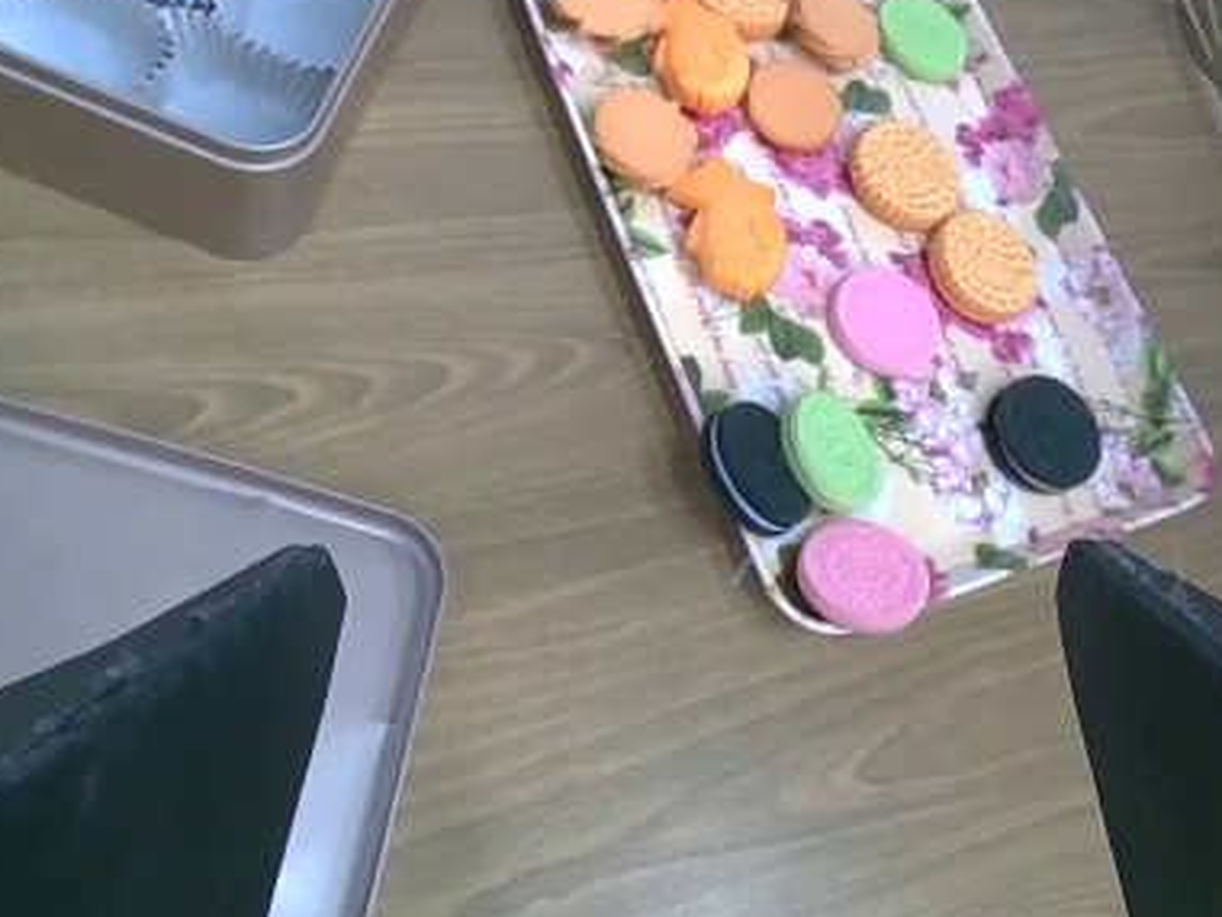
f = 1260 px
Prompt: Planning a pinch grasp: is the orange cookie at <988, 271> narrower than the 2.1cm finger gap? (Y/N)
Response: N.

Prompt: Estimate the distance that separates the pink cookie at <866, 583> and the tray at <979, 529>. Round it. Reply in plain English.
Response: distance from the pink cookie at <866, 583> to the tray at <979, 529> is roughly 7cm

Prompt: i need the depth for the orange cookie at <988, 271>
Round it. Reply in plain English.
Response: In camera coordinates, the orange cookie at <988, 271> has a depth of 50cm.

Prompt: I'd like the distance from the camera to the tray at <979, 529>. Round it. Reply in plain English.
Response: The tray at <979, 529> sits 47cm from the camera.

